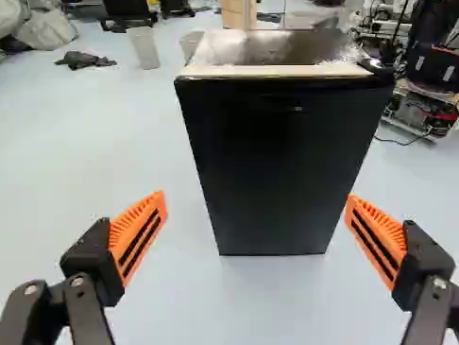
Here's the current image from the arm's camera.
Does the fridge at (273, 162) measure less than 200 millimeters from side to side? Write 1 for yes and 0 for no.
0

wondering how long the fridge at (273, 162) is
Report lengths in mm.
876

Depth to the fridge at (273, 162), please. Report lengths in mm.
620

